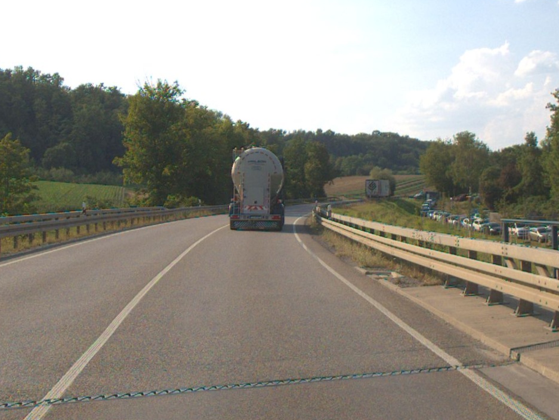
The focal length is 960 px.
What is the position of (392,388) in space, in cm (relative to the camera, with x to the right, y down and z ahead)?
(95, 143, 823)

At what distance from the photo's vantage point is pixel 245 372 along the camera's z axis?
28.7ft

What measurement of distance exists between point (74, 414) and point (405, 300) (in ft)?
29.3

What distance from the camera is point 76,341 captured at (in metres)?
10.4

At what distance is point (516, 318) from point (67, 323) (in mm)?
5515

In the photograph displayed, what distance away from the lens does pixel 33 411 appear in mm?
7007

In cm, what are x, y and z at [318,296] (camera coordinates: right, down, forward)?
(63, 133, 1569)

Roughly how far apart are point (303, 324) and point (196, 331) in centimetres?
152

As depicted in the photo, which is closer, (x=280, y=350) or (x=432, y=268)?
(x=280, y=350)

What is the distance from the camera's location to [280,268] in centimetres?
2147

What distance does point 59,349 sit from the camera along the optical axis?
991cm

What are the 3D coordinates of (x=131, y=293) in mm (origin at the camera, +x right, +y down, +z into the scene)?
(-2378, 1276, 15388)

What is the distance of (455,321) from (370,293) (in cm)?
387

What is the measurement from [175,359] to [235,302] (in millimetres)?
4917

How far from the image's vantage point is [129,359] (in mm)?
9339

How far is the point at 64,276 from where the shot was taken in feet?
60.0

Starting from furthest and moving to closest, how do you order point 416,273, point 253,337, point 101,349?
1. point 416,273
2. point 253,337
3. point 101,349

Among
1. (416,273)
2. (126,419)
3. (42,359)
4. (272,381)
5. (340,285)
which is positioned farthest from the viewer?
(416,273)

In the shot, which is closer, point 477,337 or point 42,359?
point 42,359

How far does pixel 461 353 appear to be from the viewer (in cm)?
1016

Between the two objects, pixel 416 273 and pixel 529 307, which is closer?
pixel 529 307

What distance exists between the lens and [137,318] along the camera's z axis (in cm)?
1239

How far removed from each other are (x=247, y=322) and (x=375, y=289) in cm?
514
